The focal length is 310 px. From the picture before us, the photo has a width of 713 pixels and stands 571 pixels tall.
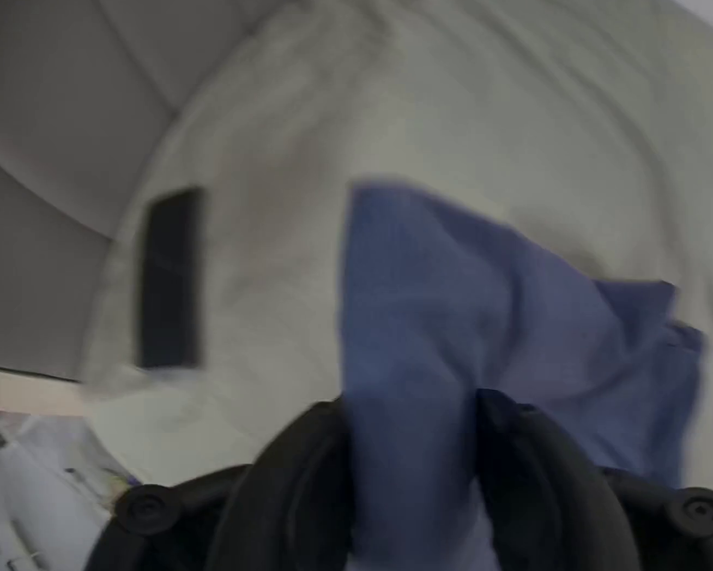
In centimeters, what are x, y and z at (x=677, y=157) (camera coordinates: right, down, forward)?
(32.2, -12.9, 17.6)

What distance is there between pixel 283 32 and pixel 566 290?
0.444m

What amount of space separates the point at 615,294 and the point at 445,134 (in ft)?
0.603

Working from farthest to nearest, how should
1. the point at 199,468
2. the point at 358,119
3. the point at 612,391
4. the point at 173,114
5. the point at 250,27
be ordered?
the point at 250,27
the point at 173,114
the point at 358,119
the point at 199,468
the point at 612,391

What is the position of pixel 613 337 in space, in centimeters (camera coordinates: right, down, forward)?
(16.4, 3.9, 15.2)

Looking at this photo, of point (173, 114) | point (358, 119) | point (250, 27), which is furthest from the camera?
point (250, 27)

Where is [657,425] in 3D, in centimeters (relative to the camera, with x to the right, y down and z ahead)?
(20.6, 11.0, 13.3)

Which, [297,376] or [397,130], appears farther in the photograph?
[397,130]

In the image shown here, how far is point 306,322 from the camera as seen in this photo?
21.6 centimetres

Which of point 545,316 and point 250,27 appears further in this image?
point 250,27

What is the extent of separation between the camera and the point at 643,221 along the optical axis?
174 mm

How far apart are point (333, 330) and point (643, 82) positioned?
17.75 inches

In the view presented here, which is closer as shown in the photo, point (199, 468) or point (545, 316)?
point (545, 316)

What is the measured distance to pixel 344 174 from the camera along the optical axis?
23.9cm

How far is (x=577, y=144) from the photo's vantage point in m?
0.202

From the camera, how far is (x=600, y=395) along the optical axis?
153mm

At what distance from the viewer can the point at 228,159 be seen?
27.0 cm

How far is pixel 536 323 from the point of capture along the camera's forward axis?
0.166 metres

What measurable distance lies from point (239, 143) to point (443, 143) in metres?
0.195

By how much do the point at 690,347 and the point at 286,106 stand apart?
0.417 meters

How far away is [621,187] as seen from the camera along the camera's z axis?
18.5cm

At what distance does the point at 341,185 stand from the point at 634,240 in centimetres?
24.3

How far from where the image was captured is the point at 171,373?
23.0 centimetres
